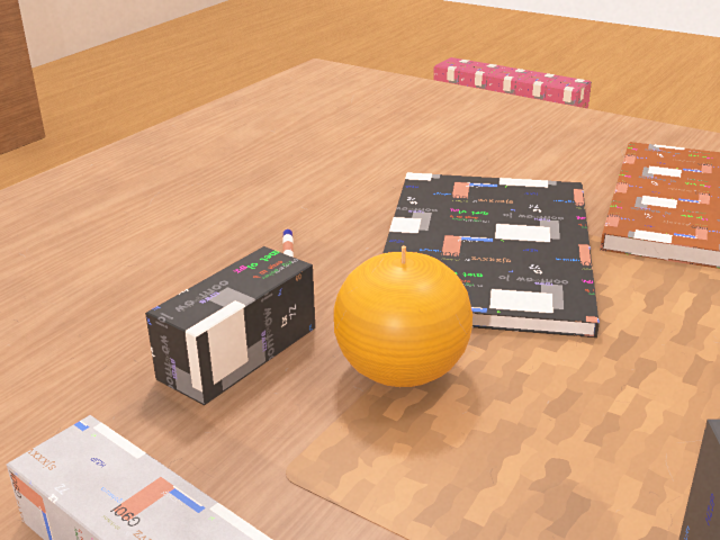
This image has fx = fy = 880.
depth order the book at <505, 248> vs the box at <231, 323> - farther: The book.
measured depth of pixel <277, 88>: 101.9 cm.
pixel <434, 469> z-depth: 46.4 cm.
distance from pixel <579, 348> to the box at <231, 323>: 22.1 cm.
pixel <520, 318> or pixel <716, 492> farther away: Pixel <520, 318>.
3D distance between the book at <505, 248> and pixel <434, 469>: 23.3 cm.
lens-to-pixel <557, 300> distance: 58.6 cm.
